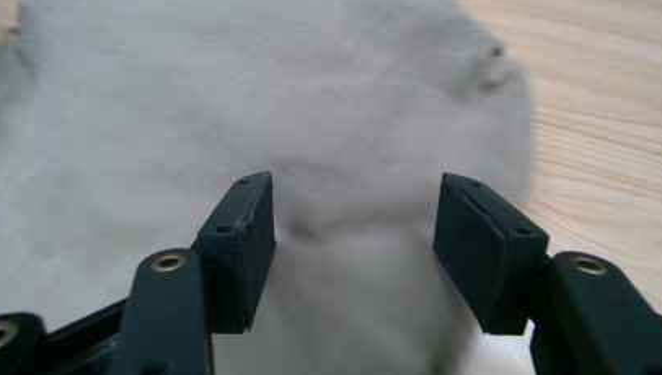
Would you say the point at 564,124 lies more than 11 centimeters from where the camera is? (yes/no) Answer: Yes
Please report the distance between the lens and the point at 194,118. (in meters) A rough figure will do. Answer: About 0.18 meters
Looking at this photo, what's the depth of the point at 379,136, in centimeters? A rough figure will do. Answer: About 17 centimeters
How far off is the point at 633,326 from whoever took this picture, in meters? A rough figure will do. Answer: About 0.06 meters
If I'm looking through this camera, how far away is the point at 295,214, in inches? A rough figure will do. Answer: About 5 inches
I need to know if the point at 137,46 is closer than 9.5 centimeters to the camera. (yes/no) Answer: No
